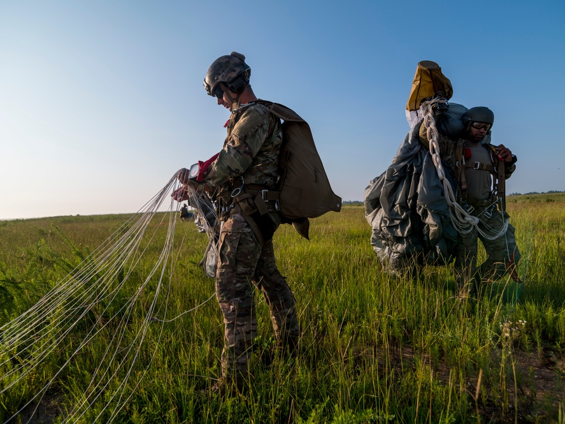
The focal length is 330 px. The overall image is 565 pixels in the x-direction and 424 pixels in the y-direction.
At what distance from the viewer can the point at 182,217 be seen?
9.11ft

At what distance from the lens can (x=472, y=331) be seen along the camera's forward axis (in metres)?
2.77

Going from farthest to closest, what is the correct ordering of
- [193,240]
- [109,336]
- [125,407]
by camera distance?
[193,240] > [109,336] > [125,407]

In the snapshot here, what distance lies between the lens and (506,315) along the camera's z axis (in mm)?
3176

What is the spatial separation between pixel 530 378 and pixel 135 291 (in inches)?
159

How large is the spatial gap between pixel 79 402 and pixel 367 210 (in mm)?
3852

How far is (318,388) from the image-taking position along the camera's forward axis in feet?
7.21

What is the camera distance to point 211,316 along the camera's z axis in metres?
3.38

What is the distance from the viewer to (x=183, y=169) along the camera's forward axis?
2.56m

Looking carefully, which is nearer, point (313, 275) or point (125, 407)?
point (125, 407)

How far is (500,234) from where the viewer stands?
3.83m

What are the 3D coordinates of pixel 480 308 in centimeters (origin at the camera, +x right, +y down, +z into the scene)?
(219, 106, 355)

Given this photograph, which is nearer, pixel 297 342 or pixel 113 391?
pixel 113 391

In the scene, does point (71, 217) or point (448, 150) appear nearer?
point (448, 150)

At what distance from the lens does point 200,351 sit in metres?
2.78

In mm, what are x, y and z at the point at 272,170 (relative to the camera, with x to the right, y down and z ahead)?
(-73, -324, 2549)

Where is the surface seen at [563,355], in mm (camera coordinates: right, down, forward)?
(2353, 1200, 2671)

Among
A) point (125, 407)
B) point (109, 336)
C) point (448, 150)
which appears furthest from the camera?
point (448, 150)

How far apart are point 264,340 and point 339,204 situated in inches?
54.4

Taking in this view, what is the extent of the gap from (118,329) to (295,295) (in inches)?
73.0

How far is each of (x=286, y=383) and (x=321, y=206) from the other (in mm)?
1307

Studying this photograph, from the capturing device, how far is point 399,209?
4.17 meters

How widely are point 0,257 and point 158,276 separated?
159 inches
